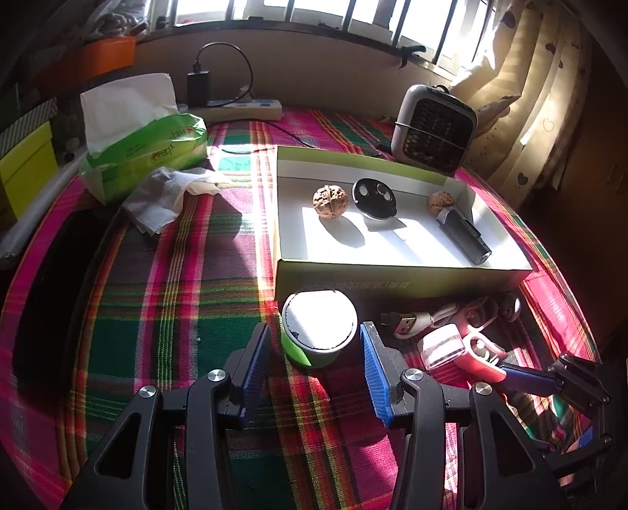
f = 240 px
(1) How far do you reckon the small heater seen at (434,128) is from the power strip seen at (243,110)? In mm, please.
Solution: The small heater seen at (434,128) and the power strip seen at (243,110) sit about 304 mm from each other.
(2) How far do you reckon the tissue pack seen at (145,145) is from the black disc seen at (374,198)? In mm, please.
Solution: The tissue pack seen at (145,145) and the black disc seen at (374,198) sit about 233 mm from each other.
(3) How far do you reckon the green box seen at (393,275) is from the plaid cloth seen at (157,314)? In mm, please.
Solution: The green box seen at (393,275) and the plaid cloth seen at (157,314) sit about 140 mm from each other.
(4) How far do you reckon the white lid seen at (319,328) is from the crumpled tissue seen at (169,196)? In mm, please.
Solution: The white lid seen at (319,328) and the crumpled tissue seen at (169,196) sit about 156 mm from each other.
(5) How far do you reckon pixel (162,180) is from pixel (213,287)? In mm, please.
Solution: Pixel (162,180) and pixel (213,287) sit about 114 mm from each other.
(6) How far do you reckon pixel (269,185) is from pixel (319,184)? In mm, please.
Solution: Pixel (269,185) and pixel (319,184) sit about 50 mm from each other.
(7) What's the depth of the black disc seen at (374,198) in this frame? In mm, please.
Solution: From the lens, the black disc seen at (374,198) is about 205 mm away.
